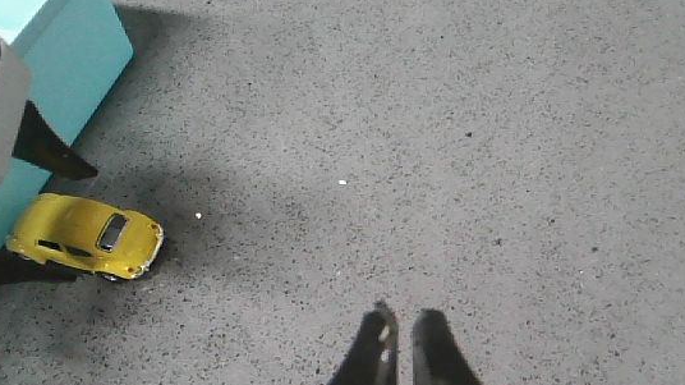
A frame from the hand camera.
what is distance of the yellow beetle @ (92, 237) to the camera
Use mm. Roughly is fine.
Answer:
Looking through the camera, the yellow beetle @ (92, 237) is about 406mm away.
How far is the blue box @ (47, 4) beyond where the jaws currently end, along the gripper axis (mm)? Roughly is fine.
Answer:
The fingertips would come level with the blue box @ (47, 4) after a forward move of 357mm.
Estimate the left/right move needed to align the gripper with the blue box @ (47, 4). Use mm. Roughly is fine.
Answer:
Centering the tool tip on the blue box @ (47, 4) calls for a sideways translation of 236mm left.
How far should you strafe to line up with the yellow beetle @ (92, 237) (mm)? Roughly is fine.
Answer:
The side offset from the fingertips to the yellow beetle @ (92, 237) works out to 193mm left.
